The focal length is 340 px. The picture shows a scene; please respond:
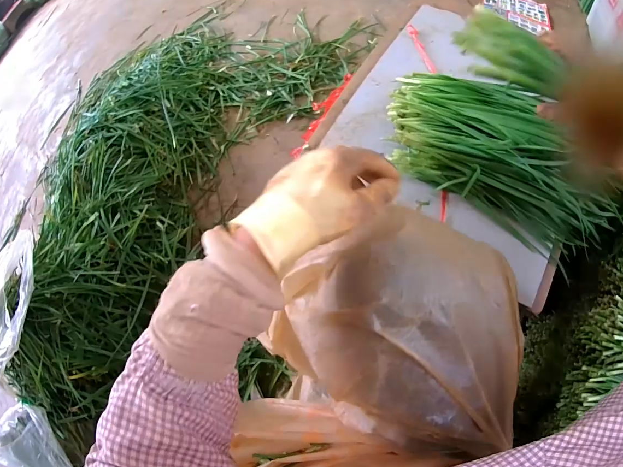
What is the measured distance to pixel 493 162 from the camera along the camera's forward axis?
352mm

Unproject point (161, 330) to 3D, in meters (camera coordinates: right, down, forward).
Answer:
(-0.103, 0.063, 0.202)

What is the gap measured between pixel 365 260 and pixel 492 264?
0.126m

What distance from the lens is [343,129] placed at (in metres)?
0.460

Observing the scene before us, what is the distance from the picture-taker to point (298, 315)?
32.5 cm

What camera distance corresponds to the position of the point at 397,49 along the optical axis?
0.494 metres

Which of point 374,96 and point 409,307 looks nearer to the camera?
point 409,307

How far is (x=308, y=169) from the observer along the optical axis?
0.791ft

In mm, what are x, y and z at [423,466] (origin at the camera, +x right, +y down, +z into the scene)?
(99, 221, 249)

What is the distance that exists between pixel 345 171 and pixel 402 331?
0.133 meters

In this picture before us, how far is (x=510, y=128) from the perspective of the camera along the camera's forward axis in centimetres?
35.4

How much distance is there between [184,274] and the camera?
0.691 feet

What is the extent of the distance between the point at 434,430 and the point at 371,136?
378 millimetres

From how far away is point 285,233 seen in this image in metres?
0.212

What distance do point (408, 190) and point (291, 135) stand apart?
0.504 m

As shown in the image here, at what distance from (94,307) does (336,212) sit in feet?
2.225

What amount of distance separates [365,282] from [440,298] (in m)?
0.063

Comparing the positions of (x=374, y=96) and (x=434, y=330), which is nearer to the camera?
(x=434, y=330)

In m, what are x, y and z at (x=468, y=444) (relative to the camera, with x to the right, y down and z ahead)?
(0.149, 0.210, 0.257)

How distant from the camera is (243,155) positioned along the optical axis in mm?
856
